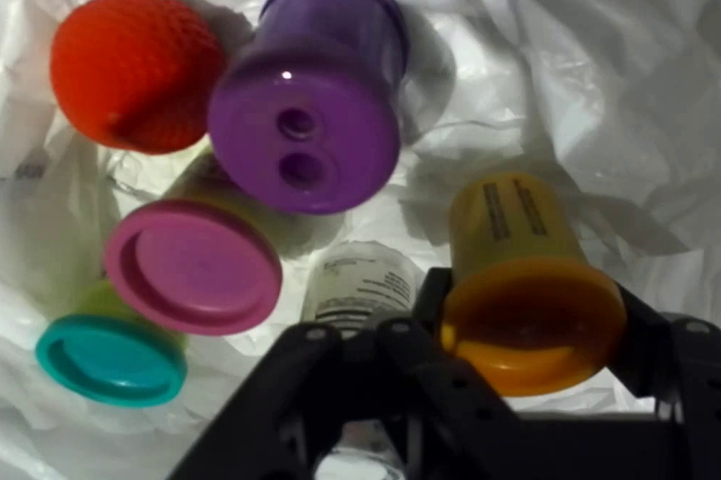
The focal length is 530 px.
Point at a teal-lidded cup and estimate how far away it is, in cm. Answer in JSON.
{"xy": [111, 358], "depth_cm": 19.1}
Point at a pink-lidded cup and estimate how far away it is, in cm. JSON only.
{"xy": [198, 265], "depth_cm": 15.8}
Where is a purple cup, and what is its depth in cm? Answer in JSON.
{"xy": [308, 122], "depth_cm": 11.9}
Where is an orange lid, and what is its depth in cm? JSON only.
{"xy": [534, 327], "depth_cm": 14.2}
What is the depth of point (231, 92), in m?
0.11
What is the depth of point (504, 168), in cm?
18.3
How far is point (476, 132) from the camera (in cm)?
17.5
